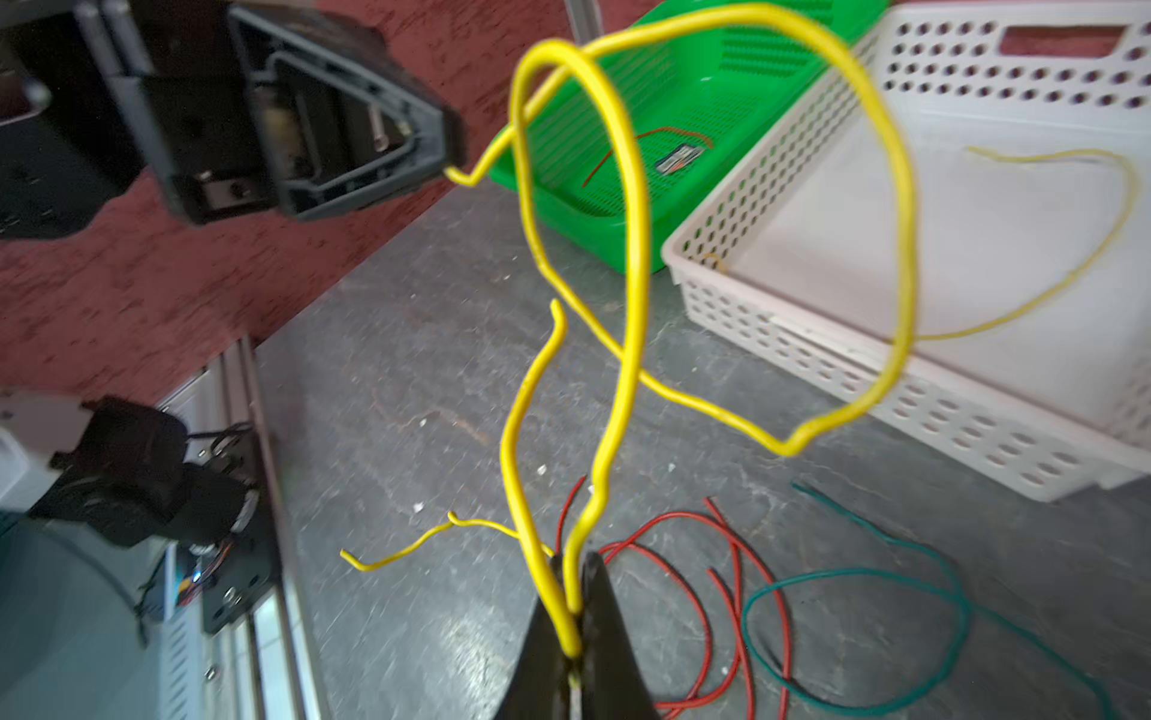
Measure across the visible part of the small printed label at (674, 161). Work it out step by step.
Physical size ≈ 5.4 cm
Opposite edges: (660, 173), (696, 145)
Size in pixels = √((696 - 660)² + (173 - 145)²) = 46 px
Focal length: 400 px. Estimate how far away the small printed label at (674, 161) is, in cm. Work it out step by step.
Depth = focal length × physical size / size in pixels = 400 × 5.4 / 46 = 47.0 cm
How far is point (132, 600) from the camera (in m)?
0.398
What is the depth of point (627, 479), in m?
0.303
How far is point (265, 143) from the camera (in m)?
0.147
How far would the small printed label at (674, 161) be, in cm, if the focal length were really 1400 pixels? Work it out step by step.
Depth = focal length × physical size / size in pixels = 1400 × 5.4 / 46 = 164.3 cm
